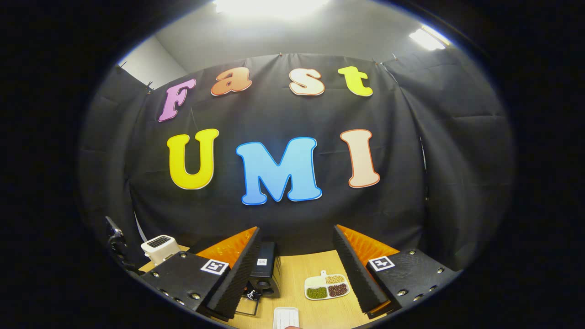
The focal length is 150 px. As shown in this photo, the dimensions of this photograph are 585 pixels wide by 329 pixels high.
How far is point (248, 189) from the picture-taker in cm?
60.3

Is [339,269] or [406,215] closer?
[339,269]

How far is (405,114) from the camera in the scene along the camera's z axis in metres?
0.551

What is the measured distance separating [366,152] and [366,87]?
42.3 cm

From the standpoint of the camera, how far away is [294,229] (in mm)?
606

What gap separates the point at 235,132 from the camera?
1.939ft

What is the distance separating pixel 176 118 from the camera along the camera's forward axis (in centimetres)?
54.9

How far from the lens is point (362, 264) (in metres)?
0.066

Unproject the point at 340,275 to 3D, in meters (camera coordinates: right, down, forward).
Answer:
(0.187, 0.479, 0.403)

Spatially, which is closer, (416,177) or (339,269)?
(339,269)

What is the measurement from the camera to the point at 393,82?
1.868ft

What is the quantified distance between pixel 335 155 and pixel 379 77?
2.136ft

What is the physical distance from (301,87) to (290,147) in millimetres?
338

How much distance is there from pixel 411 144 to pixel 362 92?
0.394 metres

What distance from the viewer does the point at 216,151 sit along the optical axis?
0.587 meters

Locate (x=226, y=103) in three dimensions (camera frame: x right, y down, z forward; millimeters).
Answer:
(-320, -351, 581)

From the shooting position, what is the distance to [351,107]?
59.8cm

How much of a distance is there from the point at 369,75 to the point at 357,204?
2.698 feet

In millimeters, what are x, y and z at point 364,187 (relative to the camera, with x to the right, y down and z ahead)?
(323, 98, 602)

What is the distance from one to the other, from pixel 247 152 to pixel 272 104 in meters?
0.269
